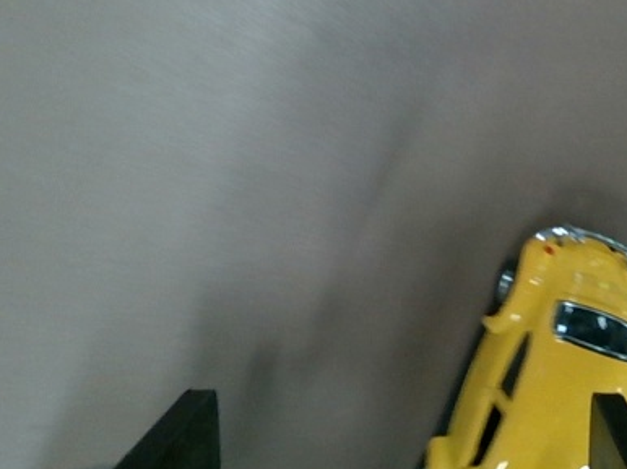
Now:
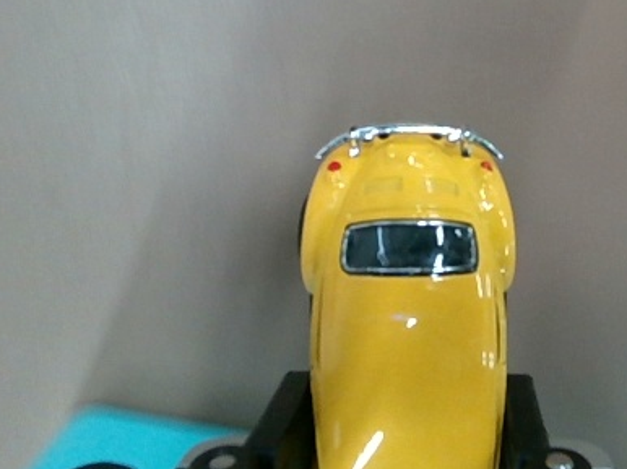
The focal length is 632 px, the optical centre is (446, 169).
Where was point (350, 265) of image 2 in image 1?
moved
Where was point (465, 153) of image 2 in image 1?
moved
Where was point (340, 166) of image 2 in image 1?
moved
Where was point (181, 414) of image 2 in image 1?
out of view
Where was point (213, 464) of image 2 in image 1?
on the gripper
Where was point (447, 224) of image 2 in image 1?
moved
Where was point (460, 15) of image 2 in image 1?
[517, 196]
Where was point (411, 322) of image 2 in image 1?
moved
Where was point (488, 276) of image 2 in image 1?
moved
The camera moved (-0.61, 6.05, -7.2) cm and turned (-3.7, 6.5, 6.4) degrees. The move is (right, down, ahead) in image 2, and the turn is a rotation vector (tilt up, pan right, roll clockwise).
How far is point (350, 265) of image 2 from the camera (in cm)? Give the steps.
Match in image 1: it moved, so can't triangulate
Depth by eye: about 12.7 cm
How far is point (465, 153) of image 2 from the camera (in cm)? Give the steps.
Match in image 1: it moved, so can't triangulate
Depth by eye: about 14.2 cm
